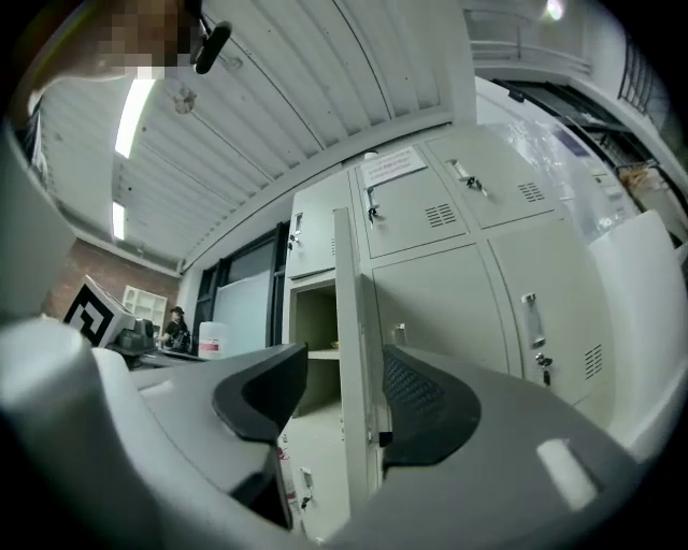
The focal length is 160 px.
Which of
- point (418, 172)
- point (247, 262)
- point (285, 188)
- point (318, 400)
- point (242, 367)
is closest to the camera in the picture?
point (242, 367)

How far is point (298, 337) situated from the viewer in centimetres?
50.3

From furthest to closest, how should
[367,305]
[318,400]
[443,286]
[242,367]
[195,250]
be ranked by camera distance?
1. [195,250]
2. [318,400]
3. [367,305]
4. [443,286]
5. [242,367]

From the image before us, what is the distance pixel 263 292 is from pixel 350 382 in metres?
1.94

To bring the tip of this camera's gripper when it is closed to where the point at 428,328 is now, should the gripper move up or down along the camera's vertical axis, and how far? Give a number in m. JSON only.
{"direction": "down", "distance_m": 0.068}

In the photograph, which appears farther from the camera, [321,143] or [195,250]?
[195,250]

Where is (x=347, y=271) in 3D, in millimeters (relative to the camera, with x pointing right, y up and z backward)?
(5, 0, -173)

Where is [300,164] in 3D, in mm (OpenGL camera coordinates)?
(-471, 1170, -1570)

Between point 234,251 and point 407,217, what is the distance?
9.699ft

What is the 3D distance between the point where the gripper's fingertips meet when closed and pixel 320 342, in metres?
0.56

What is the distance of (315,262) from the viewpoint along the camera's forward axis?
19.87 inches

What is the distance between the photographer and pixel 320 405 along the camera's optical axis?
19.26 inches

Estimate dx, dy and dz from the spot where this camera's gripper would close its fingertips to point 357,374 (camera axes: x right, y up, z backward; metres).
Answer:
(0.020, -0.046, -0.033)

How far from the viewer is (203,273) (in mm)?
2985

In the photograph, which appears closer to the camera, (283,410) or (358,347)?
(283,410)

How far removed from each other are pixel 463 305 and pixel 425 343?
0.11 metres

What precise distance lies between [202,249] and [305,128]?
9.169ft

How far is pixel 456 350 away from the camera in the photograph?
10.57 inches

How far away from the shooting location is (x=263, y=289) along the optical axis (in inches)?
72.38

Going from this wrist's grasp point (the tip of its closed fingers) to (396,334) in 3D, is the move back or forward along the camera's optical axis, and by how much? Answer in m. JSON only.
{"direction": "forward", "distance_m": 0.232}

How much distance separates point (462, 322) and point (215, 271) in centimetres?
383.6

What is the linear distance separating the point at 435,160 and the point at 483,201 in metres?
0.22

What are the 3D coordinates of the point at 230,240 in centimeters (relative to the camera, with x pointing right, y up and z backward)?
(-177.5, 49.1, -224.0)

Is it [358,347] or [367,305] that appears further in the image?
[367,305]

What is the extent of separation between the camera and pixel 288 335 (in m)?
0.48

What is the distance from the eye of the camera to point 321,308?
678mm

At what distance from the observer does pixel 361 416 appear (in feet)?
0.42
